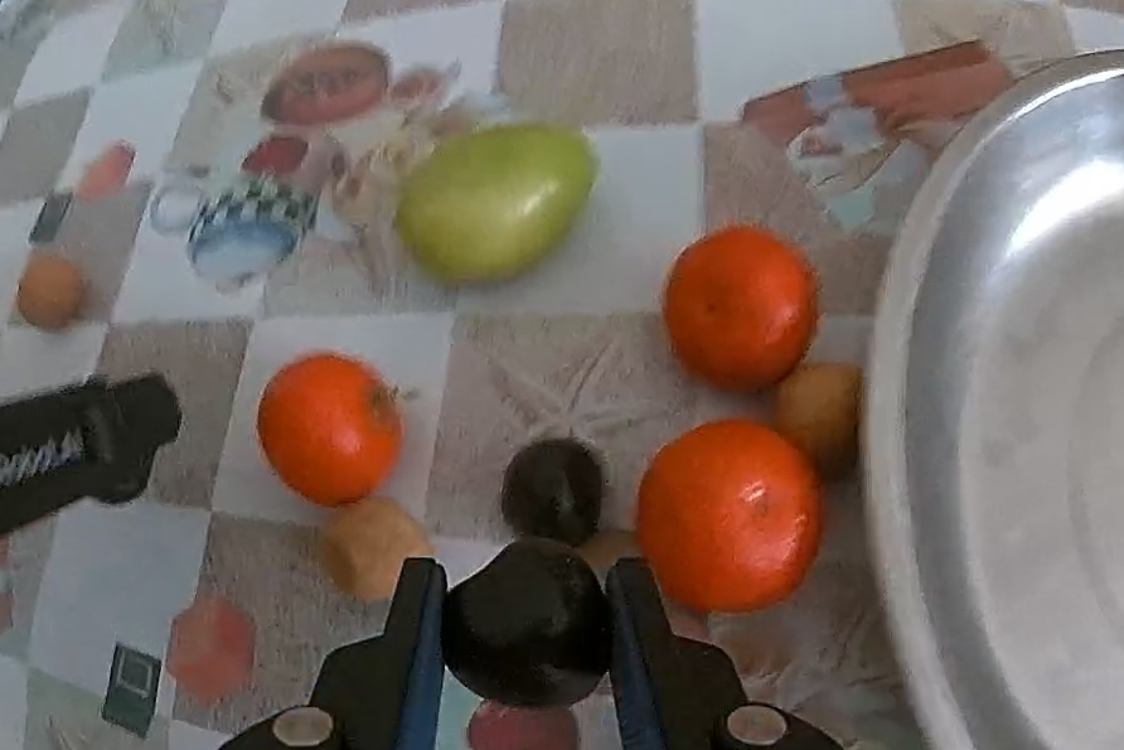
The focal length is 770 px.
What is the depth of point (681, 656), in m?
0.093
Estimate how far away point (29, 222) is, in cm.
28.7
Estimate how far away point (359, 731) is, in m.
0.079
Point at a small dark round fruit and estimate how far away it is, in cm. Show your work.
Position in the image: (552, 493)
Opposite edges: (503, 481), (601, 497)
Span in the image = sqrt((601 - 503)^2 + (497 - 481)^2) = 99 px
Real span ≈ 2.2 cm
Depth = focal length * real span / span in the image = 770 * 2.2 / 99 = 17.1 cm
